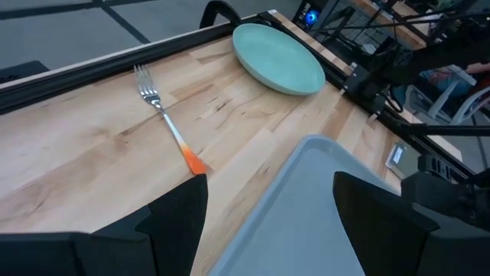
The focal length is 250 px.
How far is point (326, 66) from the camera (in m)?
0.73
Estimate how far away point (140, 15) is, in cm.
207.9
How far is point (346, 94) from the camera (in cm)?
69.2
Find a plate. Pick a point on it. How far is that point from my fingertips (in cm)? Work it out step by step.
Where the fingertips would meet: pixel (270, 184), depth: about 11.0 cm
Plate: pixel (276, 60), depth: about 64.3 cm
Ahead = object depth - fingertip depth = 64.3 - 11.0 = 53.3 cm
Right of the fingertips: about 6.6 cm
Down from the fingertips: about -22.7 cm
Total distance = sqrt(ahead^2 + right^2 + down^2) = sqrt(53.3^2 + 6.6^2 + (-22.7)^2) = 58.3 cm
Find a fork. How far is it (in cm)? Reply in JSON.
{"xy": [148, 92], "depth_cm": 40.3}
